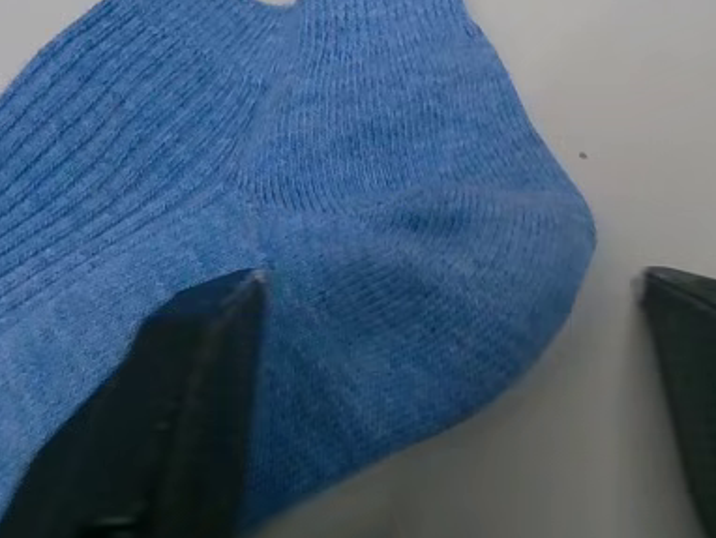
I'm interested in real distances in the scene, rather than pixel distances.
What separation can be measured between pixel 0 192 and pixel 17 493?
0.070 metres

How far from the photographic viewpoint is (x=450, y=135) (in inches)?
4.18

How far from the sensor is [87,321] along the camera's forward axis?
0.104 meters

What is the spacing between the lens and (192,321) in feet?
0.249

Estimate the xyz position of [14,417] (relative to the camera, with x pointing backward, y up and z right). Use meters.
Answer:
(-0.099, -0.019, -0.045)

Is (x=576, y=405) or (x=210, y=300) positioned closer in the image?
(x=210, y=300)

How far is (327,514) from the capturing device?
0.100 m

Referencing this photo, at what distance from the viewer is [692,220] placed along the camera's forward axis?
0.114 meters

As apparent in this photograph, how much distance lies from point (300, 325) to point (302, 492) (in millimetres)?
20

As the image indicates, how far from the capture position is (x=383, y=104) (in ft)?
0.360

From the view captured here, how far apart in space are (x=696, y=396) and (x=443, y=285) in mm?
30

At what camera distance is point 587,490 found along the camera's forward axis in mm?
97

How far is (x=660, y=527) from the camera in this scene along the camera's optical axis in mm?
93

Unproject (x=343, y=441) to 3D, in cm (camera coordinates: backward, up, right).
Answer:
(-8.8, -2.0, -0.2)

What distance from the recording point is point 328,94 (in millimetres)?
113

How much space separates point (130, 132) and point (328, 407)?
0.194ft

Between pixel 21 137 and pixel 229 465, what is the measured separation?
0.072m

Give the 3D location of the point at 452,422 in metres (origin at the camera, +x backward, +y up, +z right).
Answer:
(-0.088, -0.018, 0.011)

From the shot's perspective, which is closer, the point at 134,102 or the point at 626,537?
the point at 626,537

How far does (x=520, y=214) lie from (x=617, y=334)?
27 millimetres

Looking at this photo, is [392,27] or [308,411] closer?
[308,411]
